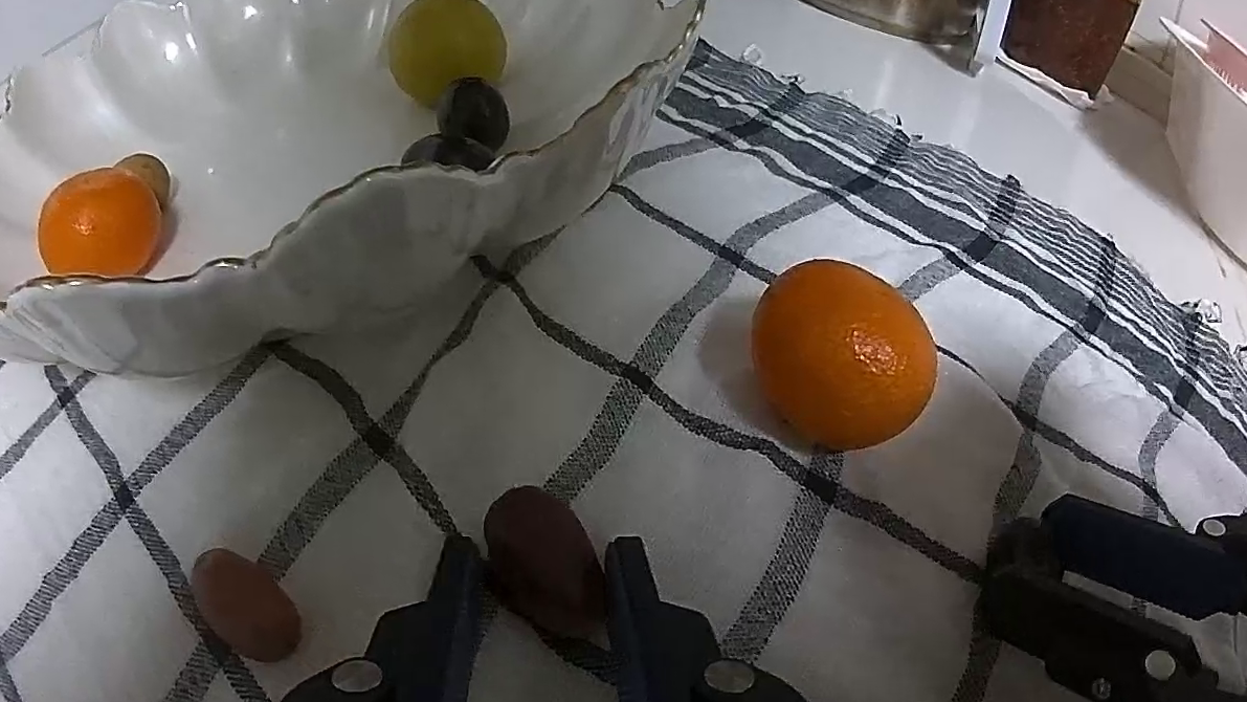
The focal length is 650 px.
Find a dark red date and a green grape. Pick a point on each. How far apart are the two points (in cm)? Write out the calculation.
Dark red date: at (544, 557), depth: about 11.7 cm
Green grape: at (447, 47), depth: about 21.3 cm
Offset in the image plane: about 16.2 cm
Depth offset = 21.3 - 11.7 = 9.6 cm
Distance = sqrt(offset in the image plane^2 + depth offset^2) = sqrt(16.2^2 + 9.6^2) = 18.8 cm
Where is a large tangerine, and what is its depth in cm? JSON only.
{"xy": [845, 353], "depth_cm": 12.2}
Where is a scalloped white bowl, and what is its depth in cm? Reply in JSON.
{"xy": [298, 309], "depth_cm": 12.1}
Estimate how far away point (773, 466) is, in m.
0.14
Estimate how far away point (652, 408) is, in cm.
15.2
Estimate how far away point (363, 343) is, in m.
0.17
